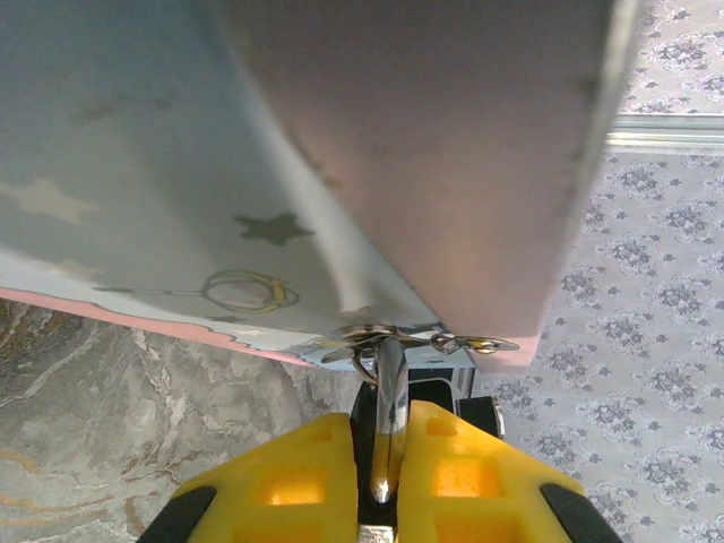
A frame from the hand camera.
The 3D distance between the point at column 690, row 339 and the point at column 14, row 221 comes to 28.3 in.
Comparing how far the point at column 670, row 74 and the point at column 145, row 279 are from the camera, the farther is the point at column 670, row 74.
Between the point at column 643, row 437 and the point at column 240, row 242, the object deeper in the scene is the point at column 643, row 437.
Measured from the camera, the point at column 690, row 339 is 23.0 in away.
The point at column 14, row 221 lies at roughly 2.2 in from the camera.
